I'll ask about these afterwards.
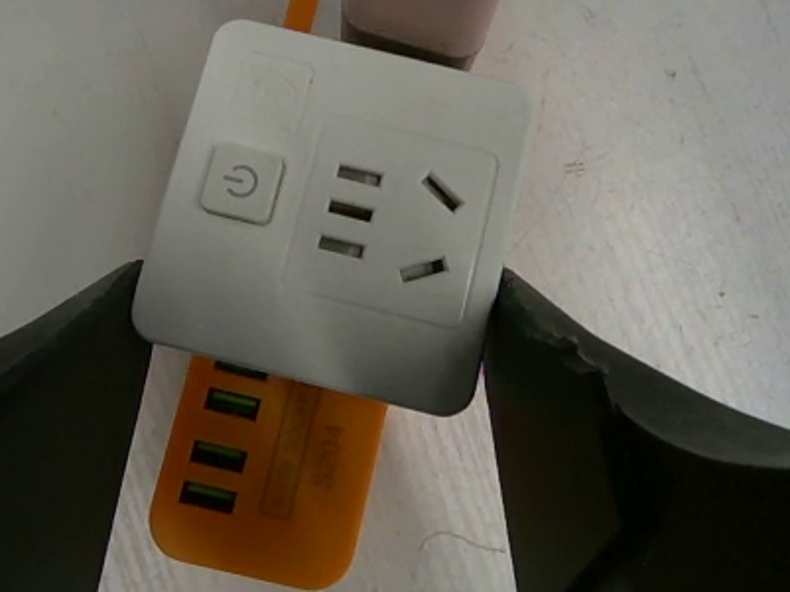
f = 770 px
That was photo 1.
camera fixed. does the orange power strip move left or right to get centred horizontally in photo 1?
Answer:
right
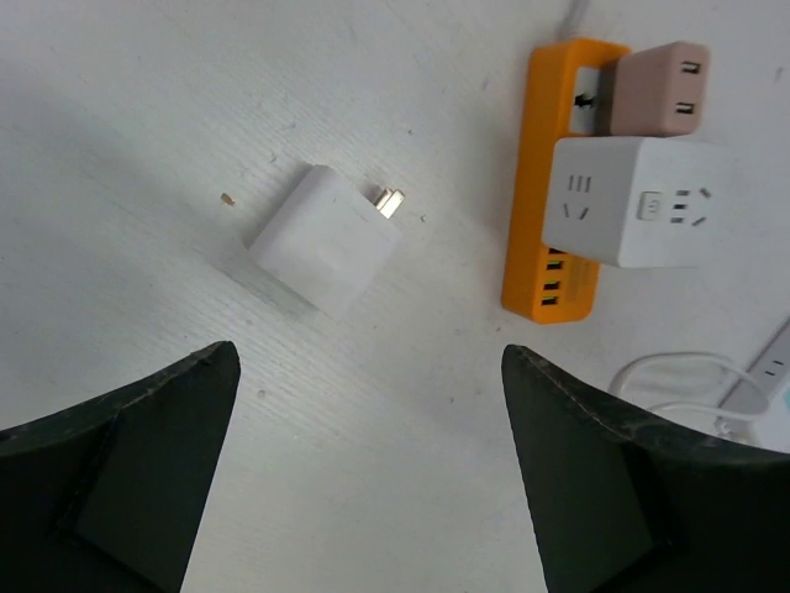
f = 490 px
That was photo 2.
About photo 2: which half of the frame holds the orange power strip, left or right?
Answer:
right
